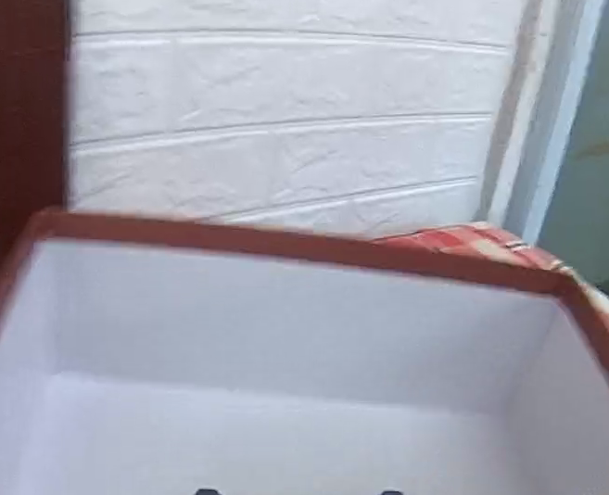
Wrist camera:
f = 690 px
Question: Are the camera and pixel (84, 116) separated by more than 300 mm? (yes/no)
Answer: yes

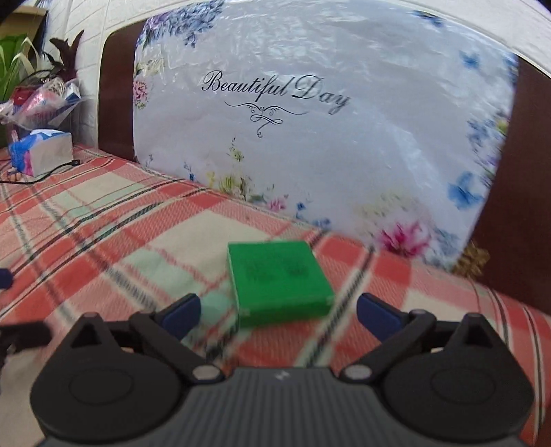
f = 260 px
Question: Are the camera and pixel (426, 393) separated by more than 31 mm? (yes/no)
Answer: yes

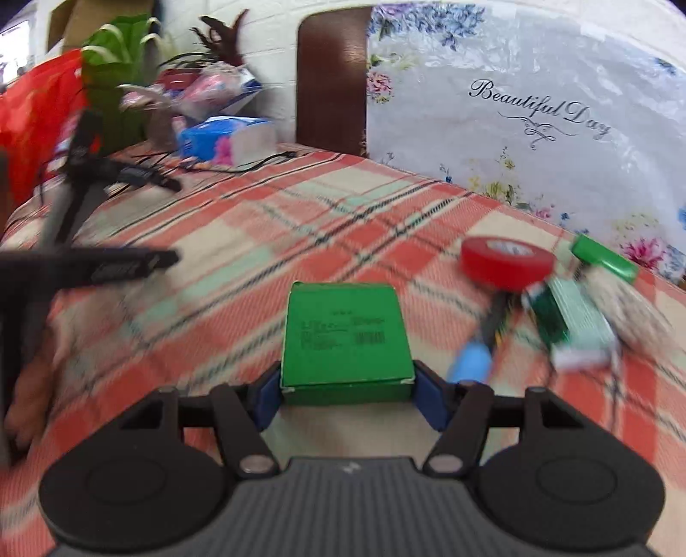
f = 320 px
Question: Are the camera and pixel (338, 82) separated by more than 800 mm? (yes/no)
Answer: no

